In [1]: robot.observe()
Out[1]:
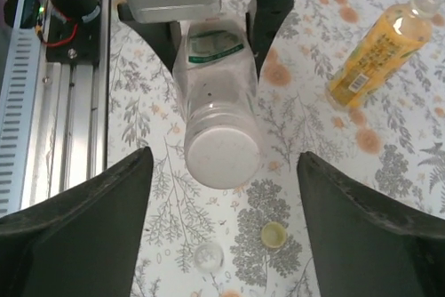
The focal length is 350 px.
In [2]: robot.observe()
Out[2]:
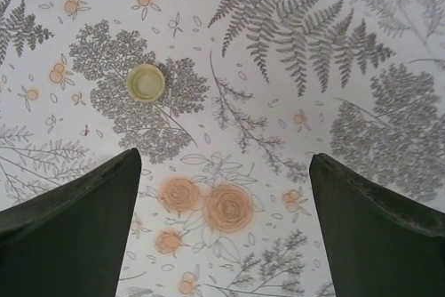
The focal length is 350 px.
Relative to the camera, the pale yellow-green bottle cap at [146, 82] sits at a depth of 289 mm.
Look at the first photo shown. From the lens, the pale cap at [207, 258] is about 407 mm away.
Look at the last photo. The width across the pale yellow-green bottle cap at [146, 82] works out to 31 mm.
